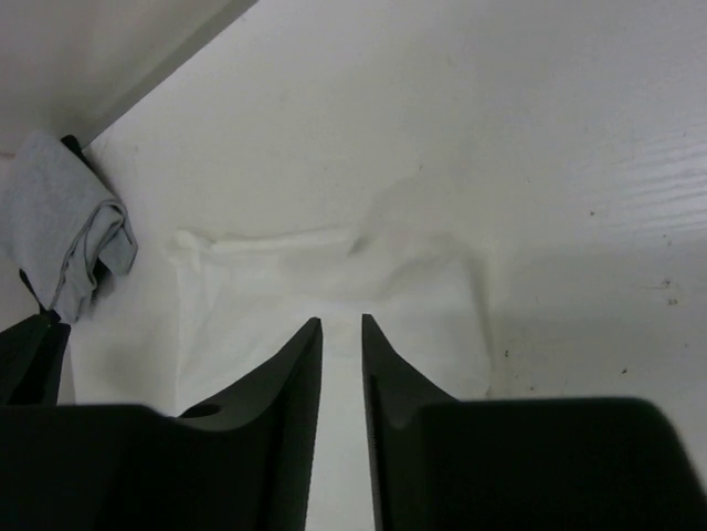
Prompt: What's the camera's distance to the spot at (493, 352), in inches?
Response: 8.9

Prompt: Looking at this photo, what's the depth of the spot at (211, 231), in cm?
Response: 39.0

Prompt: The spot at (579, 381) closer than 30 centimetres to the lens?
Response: yep

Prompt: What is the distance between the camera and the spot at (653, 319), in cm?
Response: 18.1

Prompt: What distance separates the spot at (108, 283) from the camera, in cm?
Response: 54.8

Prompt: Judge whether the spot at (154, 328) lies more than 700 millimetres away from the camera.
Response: nope

